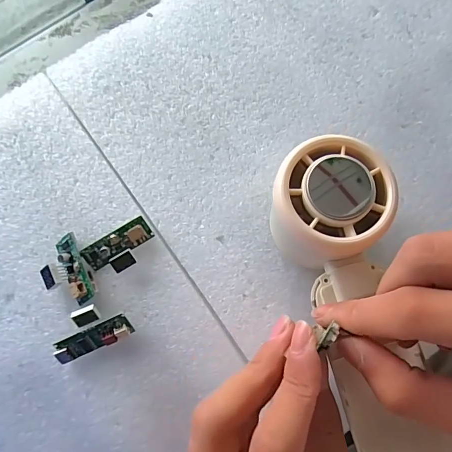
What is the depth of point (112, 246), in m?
0.205
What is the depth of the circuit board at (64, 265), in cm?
20.9
